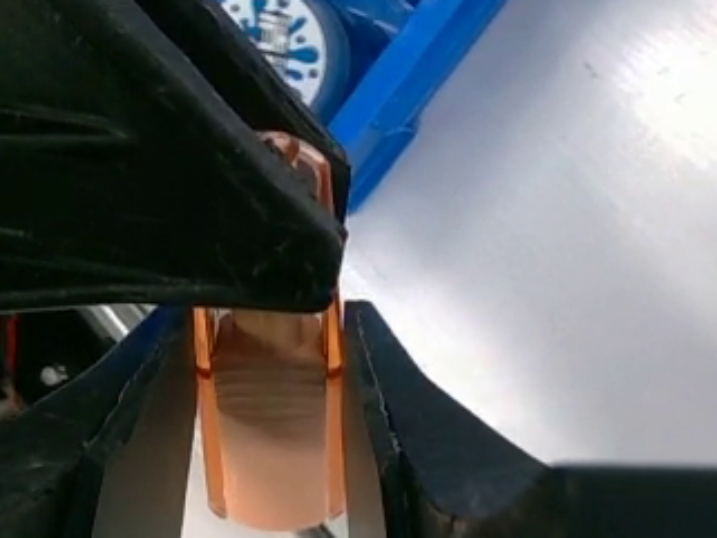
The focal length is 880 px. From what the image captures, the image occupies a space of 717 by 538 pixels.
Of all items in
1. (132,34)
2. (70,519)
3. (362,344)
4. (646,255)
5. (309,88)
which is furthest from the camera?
(646,255)

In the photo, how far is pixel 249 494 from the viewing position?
0.162m

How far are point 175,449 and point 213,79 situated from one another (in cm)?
5.1

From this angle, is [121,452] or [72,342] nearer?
[121,452]

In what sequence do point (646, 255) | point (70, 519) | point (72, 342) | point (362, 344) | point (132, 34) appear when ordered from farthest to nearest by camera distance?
1. point (72, 342)
2. point (646, 255)
3. point (362, 344)
4. point (132, 34)
5. point (70, 519)

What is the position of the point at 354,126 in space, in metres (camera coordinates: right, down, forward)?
(-0.002, -0.052, 0.317)

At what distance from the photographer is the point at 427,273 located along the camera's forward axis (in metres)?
0.400

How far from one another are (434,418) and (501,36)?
0.308 metres

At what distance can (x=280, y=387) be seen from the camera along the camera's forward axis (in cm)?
14.7

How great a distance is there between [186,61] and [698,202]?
0.289 metres

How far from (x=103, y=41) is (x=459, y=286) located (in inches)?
12.10

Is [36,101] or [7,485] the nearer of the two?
[7,485]

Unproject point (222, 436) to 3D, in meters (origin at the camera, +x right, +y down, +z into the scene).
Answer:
(-0.024, 0.029, 0.153)

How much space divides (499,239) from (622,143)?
6.5 centimetres

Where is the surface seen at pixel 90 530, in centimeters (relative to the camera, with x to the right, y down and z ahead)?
(-2.2, 2.1, 7.1)

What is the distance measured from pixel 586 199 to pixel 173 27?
279 mm

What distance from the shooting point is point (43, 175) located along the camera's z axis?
107 millimetres

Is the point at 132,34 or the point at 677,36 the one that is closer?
the point at 132,34

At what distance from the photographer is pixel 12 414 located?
0.508 metres

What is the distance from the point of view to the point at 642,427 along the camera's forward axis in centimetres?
37.0

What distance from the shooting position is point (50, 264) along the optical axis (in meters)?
0.113

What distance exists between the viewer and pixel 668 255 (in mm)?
358

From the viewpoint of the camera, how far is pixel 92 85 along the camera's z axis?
0.102 metres
